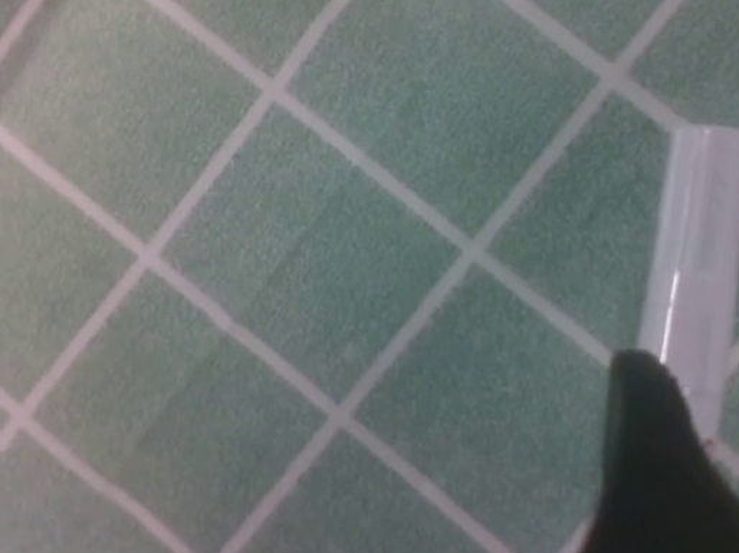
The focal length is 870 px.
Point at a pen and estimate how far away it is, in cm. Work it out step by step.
Pixel: (702, 240)
Edges: (650, 272), (738, 286)
Size in pixels = √((738 - 650)² + (286 - 272)²) = 89 px
True size ≈ 1.5 cm
Depth = focal length × true size / size in pixels = 870 × 1.5 / 89 = 14.7 cm
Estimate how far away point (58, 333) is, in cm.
17.2
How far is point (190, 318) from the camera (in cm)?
16.9
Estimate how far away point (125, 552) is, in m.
0.171
